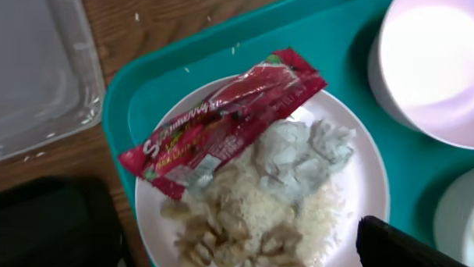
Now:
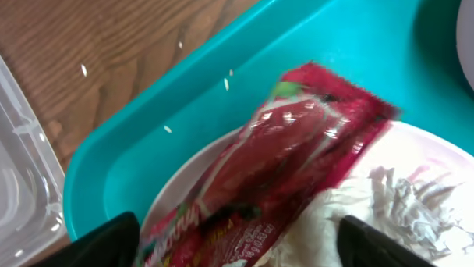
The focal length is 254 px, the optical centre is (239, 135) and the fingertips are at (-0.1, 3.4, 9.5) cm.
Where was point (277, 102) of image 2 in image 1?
[265, 64]
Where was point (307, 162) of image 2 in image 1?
[274, 95]
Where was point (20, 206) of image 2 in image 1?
[65, 99]
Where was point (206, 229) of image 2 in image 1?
[207, 121]
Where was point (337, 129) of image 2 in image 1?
[293, 83]
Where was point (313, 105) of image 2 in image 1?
[284, 70]
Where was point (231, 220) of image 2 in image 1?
[224, 117]
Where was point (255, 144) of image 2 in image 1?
[248, 81]
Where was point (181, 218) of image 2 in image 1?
[197, 107]
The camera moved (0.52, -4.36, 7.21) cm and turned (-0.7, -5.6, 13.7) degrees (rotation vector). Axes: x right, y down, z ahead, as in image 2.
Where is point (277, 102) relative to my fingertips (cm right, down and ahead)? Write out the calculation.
In image 1: (265, 64)
Lens distortion: small
Corrected for the turn = (265, 64) rotated by (0.7, 5.6, -13.7) degrees = (272, 53)
Parallax in y = 53 - 102 = -49 px
Pixels from centre = 53 - 135 = -82 px
Depth = (focal length × move down - pixels from centre × move ahead) / parallax = (254 × (-4.36) - (-82) × 7.21) / (-49) = (-1107.44 - (-591.22)) / (-49) = -516.22 / (-49) = 10.5 cm
Right of the camera = (x - centre x) × depth / focal length = (277 - 239) × 10.5 / 254 = 1.6 cm
Down from the camera = (y - centre y) × depth / focal length = (102 - 135) × 10.5 / 254 = -1.4 cm
Offset = (right, down, depth) - fingertips = (1.6, -1.4, 10.5) - (-0.1, 3.4, 9.5) = (1.7, -4.8, 1.0) cm
If I closed now, would that point be between the fingertips? no
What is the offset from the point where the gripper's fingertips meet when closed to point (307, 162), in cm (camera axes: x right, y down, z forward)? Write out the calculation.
In image 1: (274, 95)
Lens distortion: small
Corrected for the turn = (274, 95) rotated by (0.7, 5.6, -13.7) degrees = (288, 81)
Parallax in y = 81 - 162 = -81 px
Pixels from centre = 81 - 135 = -54 px
Depth = (focal length × move down - pixels from centre × move ahead) / parallax = (254 × (-4.36) - (-54) × 7.21) / (-81) = (-1107.44 - (-389.34)) / (-81) = -718.1 / (-81) = 8.9 cm
Right of the camera = (x - centre x) × depth / focal length = (307 - 239) × 8.9 / 254 = 2.4 cm
Down from the camera = (y - centre y) × depth / focal length = (162 - 135) × 8.9 / 254 = 0.9 cm
Offset = (right, down, depth) - fingertips = (2.4, 0.9, 8.9) - (-0.1, 3.4, 9.5) = (2.5, -2.5, -0.6) cm
If I closed now, would that point be between the fingertips? no
